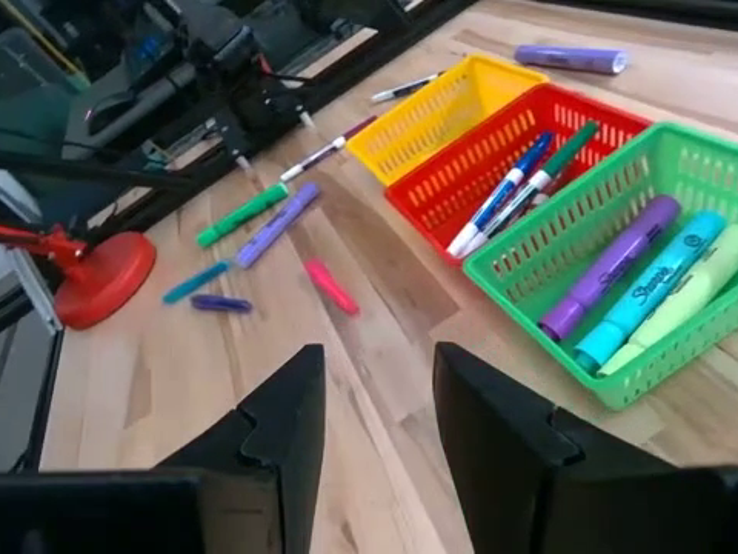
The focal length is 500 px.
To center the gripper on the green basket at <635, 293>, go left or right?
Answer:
It's right for the green basket at <635, 293>.
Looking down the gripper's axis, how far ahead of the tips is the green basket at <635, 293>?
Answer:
Still 6.3in.
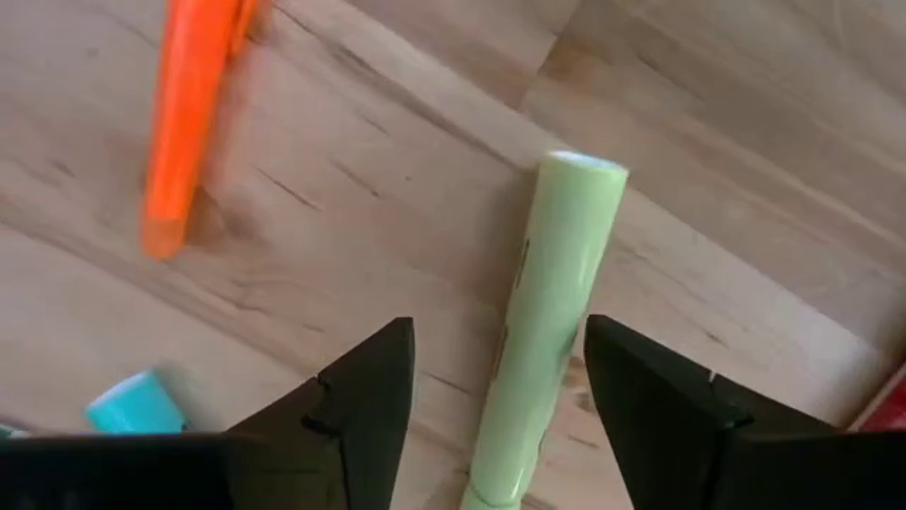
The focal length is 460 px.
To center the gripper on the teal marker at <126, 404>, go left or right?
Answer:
It's left for the teal marker at <126, 404>.
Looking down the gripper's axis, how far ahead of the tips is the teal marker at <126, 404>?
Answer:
Still 0.3in.
